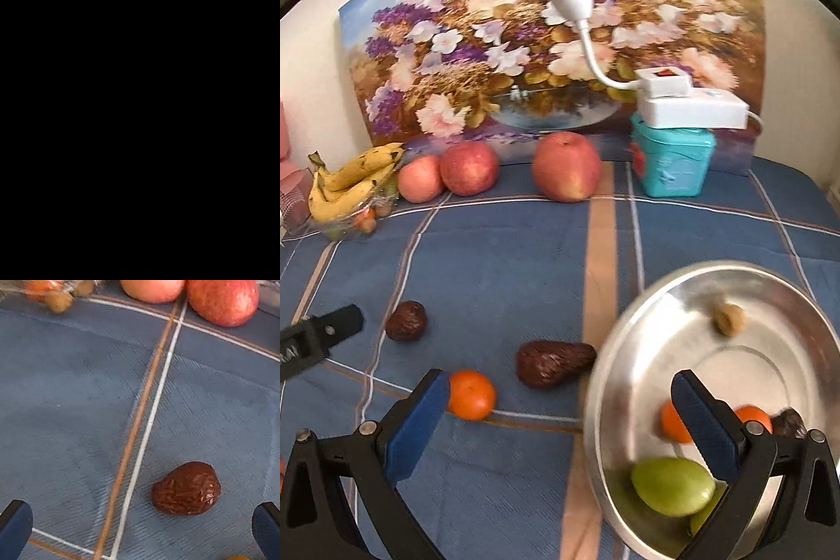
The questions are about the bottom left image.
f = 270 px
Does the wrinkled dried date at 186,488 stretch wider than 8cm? No.
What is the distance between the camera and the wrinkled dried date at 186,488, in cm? 15.6cm.
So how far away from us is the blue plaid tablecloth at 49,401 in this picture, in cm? 19.5cm.
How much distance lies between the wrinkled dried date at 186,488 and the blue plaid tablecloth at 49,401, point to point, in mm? 119mm.
